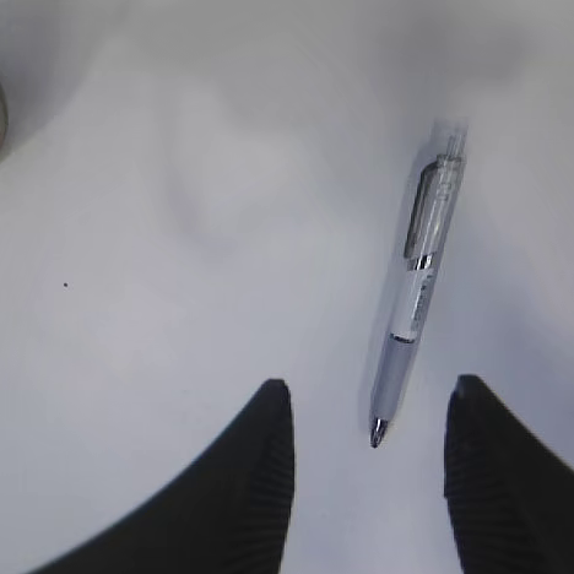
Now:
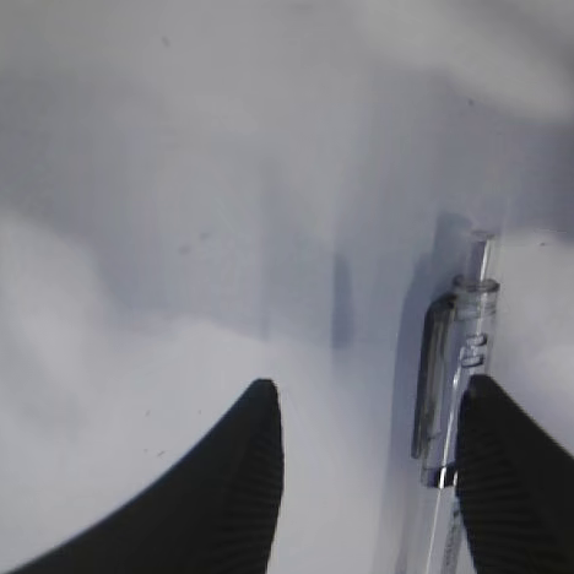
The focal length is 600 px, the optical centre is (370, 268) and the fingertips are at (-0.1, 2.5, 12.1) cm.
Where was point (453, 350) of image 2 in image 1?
[433, 190]
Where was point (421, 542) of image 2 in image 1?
[403, 303]
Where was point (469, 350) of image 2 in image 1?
[441, 191]
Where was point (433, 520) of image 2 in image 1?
[411, 288]
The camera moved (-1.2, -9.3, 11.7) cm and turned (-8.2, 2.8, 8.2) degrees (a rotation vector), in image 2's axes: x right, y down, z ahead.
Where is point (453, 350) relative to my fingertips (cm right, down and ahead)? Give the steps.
Same point in image 1: (433, 190)
Lens distortion: small
Without the rotation = (433, 190) rotated by (8.2, -2.8, -8.2) degrees = (387, 95)
Disparity in y = 95 − 350 = -255 px
Pixels from centre = 95 − 268 = -173 px
Depth = (focal length × move down − pixels from centre × move ahead) ÷ disparity = (600 × (-9.3) − (-173) × 11.7) ÷ (-255) = (-5580 − (-2024.1)) ÷ (-255) = -3555.9 ÷ (-255) = 13.9 cm
Right of the camera = (x − centre x) × depth ÷ focal length = (453 − 370) × 13.9 ÷ 600 = 1.9 cm
Down from the camera = (y − centre y) × depth ÷ focal length = (350 − 268) × 13.9 ÷ 600 = 1.9 cm
From the fingertips = (right, down, depth) − fingertips = (1.9, 1.9, 13.9) − (-0.1, 2.5, 12.1) = (2.0, -0.6, 1.8) cm
If I closed now, would that point be between the fingertips? no
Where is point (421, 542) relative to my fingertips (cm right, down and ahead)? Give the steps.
Same point in image 1: (403, 303)
Lens distortion: small
Without the rotation = (403, 303) rotated by (8.2, -2.8, -8.2) degrees = (372, 214)
Disparity in y = 214 − 542 = -328 px
Pixels from centre = 214 − 268 = -54 px
Depth = (focal length × move down − pixels from centre × move ahead) ÷ disparity = (600 × (-9.3) − (-54) × 11.7) ÷ (-328) = (-5580 − (-631.8)) ÷ (-328) = -4948.2 ÷ (-328) = 15.1 cm
Right of the camera = (x − centre x) × depth ÷ focal length = (421 − 370) × 15.1 ÷ 600 = 1.3 cm
Down from the camera = (y − centre y) × depth ÷ focal length = (542 − 268) × 15.1 ÷ 600 = 6.9 cm
From the fingertips = (right, down, depth) − fingertips = (1.3, 6.9, 15.1) − (-0.1, 2.5, 12.1) = (1.4, 4.4, 3.0) cm
If I closed now, would that point be between the fingertips? no
